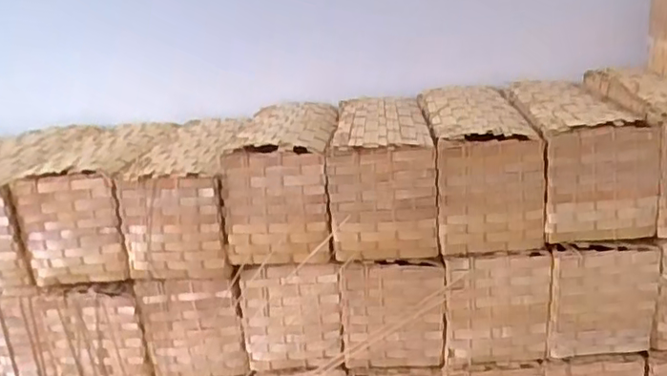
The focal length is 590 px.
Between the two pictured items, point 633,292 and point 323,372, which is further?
point 323,372

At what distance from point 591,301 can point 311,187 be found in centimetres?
52.1

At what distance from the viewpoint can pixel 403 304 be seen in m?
1.056

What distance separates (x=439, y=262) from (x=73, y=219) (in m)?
0.664

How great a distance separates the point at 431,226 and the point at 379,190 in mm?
109

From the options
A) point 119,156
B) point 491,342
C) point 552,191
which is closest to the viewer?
point 552,191

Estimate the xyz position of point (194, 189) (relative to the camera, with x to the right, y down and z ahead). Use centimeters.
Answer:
(-24.5, 0.3, 103.4)

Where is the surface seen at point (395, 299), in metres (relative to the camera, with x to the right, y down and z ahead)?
(0.112, 0.200, 1.054)

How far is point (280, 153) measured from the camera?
1.016m

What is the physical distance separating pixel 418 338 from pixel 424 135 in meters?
0.371

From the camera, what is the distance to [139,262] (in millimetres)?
1086

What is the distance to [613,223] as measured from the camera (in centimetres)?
96.8

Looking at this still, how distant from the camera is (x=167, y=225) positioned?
106.1 centimetres

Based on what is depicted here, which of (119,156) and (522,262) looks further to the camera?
(119,156)

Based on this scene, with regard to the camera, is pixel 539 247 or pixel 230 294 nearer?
pixel 539 247

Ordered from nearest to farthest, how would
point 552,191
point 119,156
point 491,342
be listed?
point 552,191, point 491,342, point 119,156

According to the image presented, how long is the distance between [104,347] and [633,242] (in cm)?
97.9

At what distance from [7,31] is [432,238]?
1.172 m

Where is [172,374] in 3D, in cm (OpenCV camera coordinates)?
(-31.4, 36.3, 114.4)

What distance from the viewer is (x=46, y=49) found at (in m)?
1.506

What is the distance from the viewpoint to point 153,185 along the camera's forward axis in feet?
3.425

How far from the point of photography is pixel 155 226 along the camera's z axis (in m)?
1.063

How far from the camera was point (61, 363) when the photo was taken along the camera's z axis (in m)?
1.158
